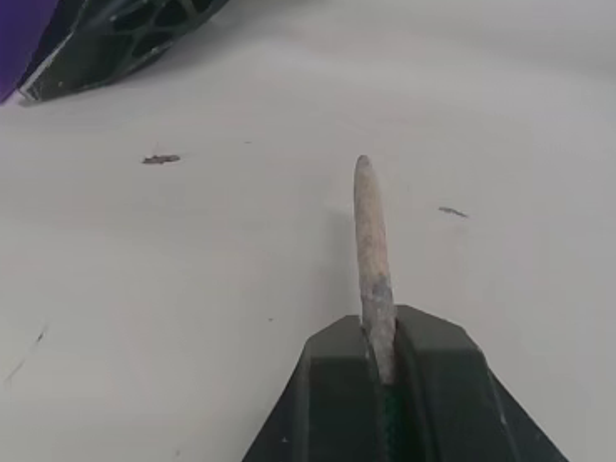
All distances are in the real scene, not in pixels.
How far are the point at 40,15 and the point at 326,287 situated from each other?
9.1 cm

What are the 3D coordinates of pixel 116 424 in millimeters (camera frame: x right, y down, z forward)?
(-31, 31, 103)

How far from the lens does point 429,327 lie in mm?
83

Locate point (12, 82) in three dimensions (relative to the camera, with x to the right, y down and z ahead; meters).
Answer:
(-0.066, -0.033, 0.149)

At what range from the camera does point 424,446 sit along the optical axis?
2.51 inches

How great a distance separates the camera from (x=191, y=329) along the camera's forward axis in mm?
115

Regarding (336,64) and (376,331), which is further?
(336,64)

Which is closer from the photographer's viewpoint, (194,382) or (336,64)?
(194,382)

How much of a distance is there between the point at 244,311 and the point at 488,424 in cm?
6.0

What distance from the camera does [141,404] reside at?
0.10 m

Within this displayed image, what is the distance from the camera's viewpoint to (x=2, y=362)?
0.357 feet

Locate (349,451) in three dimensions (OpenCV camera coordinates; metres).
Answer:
(0.004, 0.021, 0.062)

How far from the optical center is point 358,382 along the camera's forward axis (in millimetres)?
71

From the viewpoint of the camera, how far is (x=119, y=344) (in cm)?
11.2

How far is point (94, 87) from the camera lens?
0.505 ft

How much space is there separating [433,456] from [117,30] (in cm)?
11.8

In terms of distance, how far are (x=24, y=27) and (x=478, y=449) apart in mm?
133

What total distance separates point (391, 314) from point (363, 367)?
0.02 metres

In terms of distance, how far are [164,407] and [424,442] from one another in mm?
55

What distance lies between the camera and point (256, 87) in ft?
0.52
